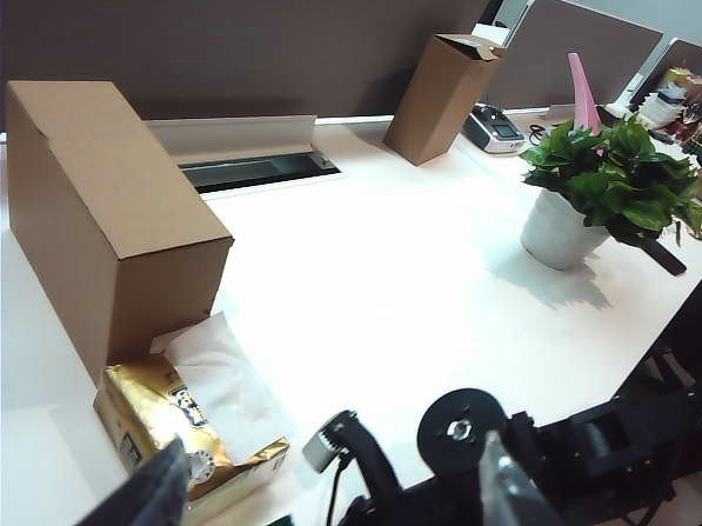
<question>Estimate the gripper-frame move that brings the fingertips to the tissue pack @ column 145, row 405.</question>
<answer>Left by 18.2 centimeters, down by 23.3 centimeters and forward by 24.0 centimeters</answer>
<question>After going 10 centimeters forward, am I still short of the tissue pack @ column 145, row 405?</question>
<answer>Yes</answer>
